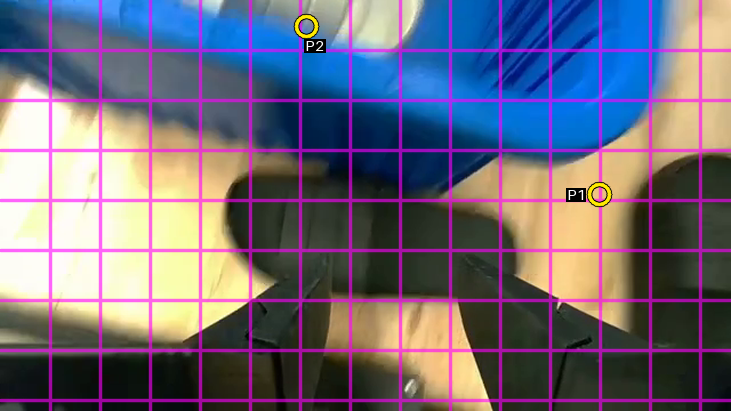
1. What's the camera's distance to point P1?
Around 348 millimetres.
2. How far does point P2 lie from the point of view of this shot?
Around 244 millimetres.
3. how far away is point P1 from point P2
Around 300 millimetres.
